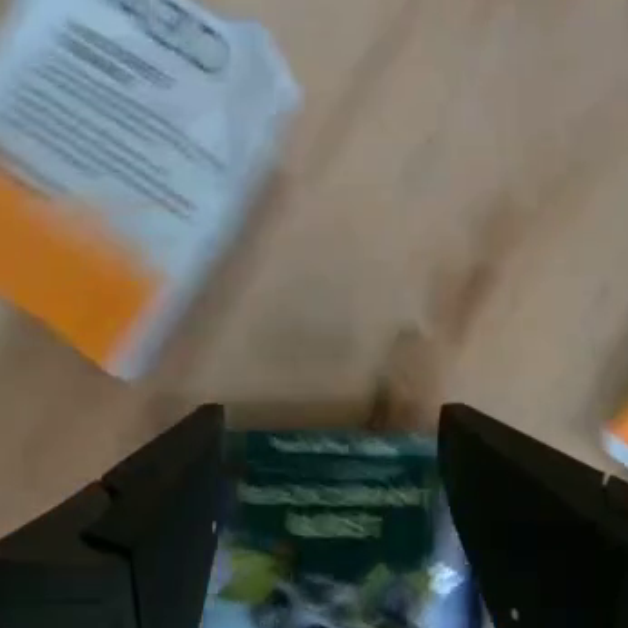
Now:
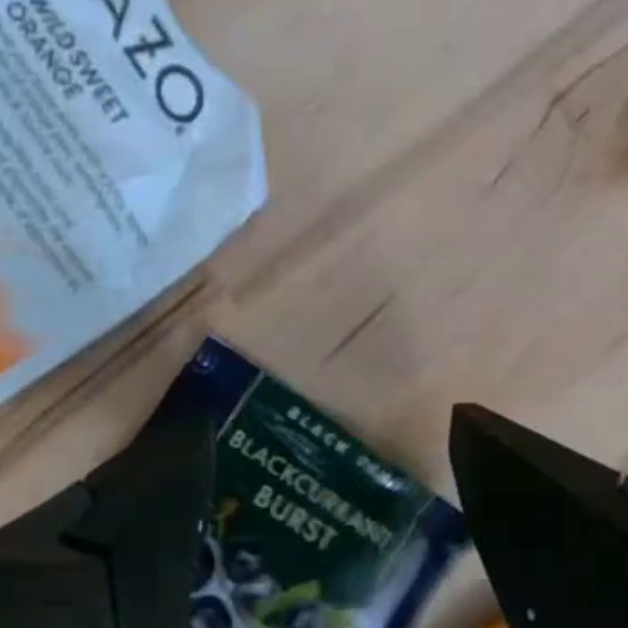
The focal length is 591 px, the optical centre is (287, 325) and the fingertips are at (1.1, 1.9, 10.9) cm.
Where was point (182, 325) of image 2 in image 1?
[274, 232]
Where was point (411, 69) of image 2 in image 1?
out of view
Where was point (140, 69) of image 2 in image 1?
[171, 46]
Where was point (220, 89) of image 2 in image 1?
[235, 32]
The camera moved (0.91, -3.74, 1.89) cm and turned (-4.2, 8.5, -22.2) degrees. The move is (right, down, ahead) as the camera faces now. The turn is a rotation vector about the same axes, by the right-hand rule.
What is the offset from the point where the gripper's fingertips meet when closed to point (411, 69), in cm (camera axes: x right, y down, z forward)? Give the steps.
Same point in image 1: out of view, so can't triangulate
Estimated depth ~ 11.9 cm
Right of the camera = (x - centre x) * depth / focal length = (411 - 287) * 11.9 / 591 = 2.5 cm
Down from the camera = (y - centre y) * depth / focal length = (69 - 325) * 11.9 / 591 = -5.2 cm
From the fingertips = (right, down, depth) - fingertips = (2.5, -5.2, 11.9) - (1.1, 1.9, 10.9) = (1.4, -7.1, 1.0) cm
Is that point where the fingertips would close? no
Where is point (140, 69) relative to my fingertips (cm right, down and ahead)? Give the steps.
Same point in image 1: (171, 46)
Lens distortion: small
Without the rotation = (171, 46) rotated by (4.2, -8.5, 22.2) degrees = (205, -59)
Parallax in y = -59 - 69 = -128 px
Pixels from centre = -59 - 325 = -384 px
Depth = (focal length * move down - pixels from centre * move ahead) / parallax = (591 * (-3.74) - (-384) * 1.89) / (-128) = (-2210.34 - (-725.76)) / (-128) = -1484.58 / (-128) = 11.6 cm
Right of the camera = (x - centre x) * depth / focal length = (140 - 287) * 11.6 / 591 = -2.9 cm
Down from the camera = (y - centre y) * depth / focal length = (69 - 325) * 11.6 / 591 = -5.0 cm
From the fingertips = (right, down, depth) - fingertips = (-2.9, -5.0, 11.6) - (1.1, 1.9, 10.9) = (-4.0, -6.9, 0.7) cm
Is that point where the fingertips would close? no
